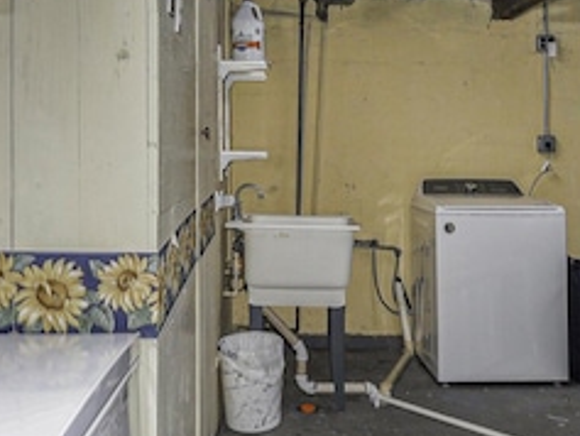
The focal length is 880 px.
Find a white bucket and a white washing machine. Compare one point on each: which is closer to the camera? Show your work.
White bucket: pixel (253, 380), depth ≈ 341.5 cm
White washing machine: pixel (488, 282), depth ≈ 403.4 cm
Depths: 341.5 < 403.4
Closer to the camera: white bucket
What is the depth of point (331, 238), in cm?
364.1
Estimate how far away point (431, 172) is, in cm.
477.0
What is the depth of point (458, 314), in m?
4.025
